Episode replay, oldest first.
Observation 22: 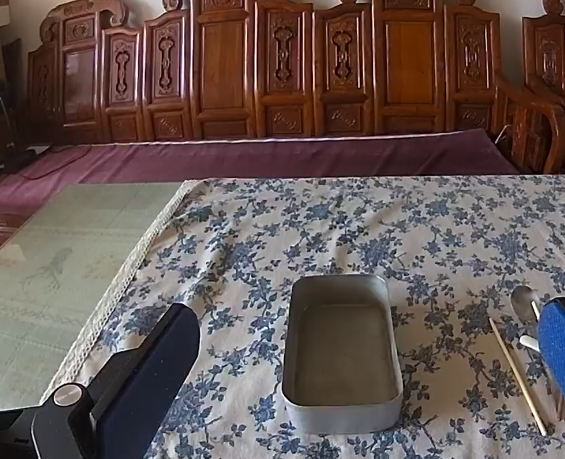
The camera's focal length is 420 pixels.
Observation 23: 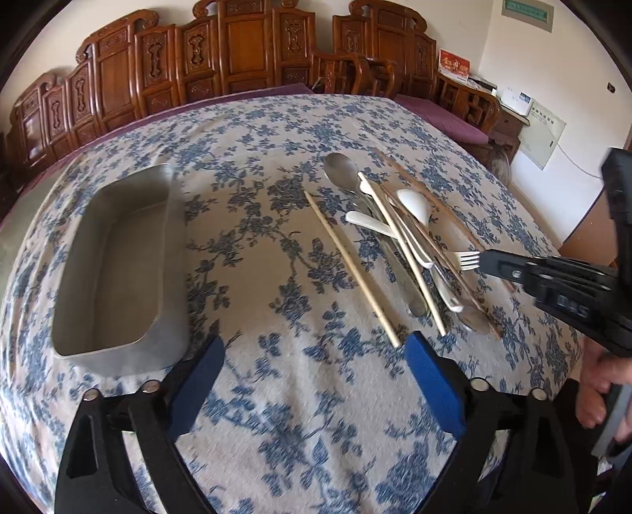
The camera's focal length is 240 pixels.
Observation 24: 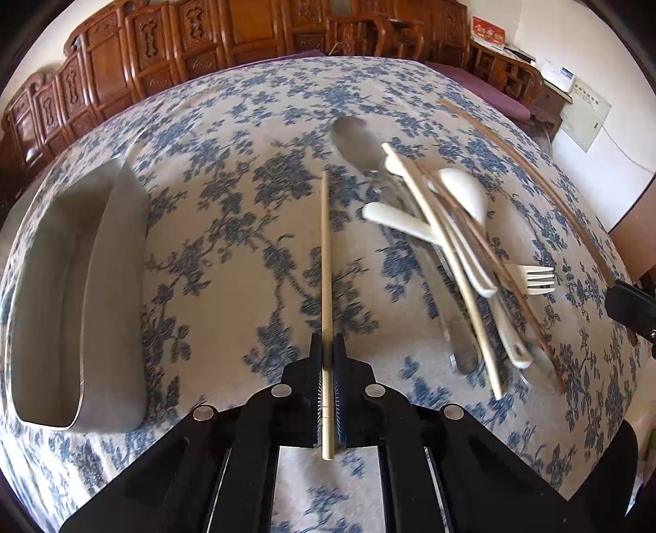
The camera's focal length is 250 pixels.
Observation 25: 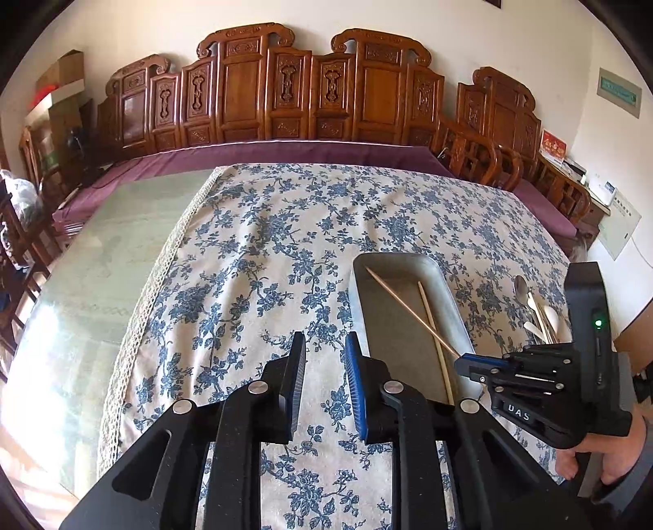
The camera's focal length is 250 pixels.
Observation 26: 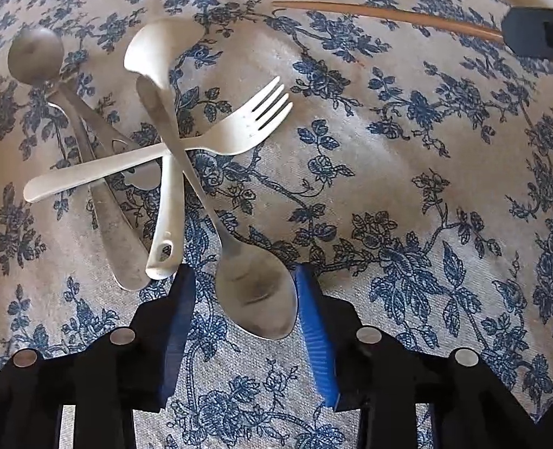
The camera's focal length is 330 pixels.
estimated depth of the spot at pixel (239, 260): 0.14 meters.
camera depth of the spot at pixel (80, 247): 0.14 meters.
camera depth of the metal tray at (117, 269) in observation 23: 0.20 meters.
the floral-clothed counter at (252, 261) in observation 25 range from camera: 0.37 meters.
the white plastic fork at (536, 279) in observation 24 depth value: 0.14 meters.
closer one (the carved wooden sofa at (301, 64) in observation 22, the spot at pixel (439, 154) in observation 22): The spot at pixel (439, 154) in observation 22.
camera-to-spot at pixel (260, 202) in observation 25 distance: 0.49 meters.
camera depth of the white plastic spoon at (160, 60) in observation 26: 0.16 meters.
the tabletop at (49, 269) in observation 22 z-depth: 0.72 meters.
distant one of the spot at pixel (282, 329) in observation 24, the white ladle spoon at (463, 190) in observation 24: The white ladle spoon at (463, 190) in observation 24.
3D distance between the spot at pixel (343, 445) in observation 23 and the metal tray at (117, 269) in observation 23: 0.27 meters.
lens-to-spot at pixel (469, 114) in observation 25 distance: 1.03 meters.
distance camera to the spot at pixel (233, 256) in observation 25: 0.38 meters.
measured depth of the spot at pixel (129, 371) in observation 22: 0.09 meters.
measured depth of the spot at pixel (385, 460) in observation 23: 0.13 meters.
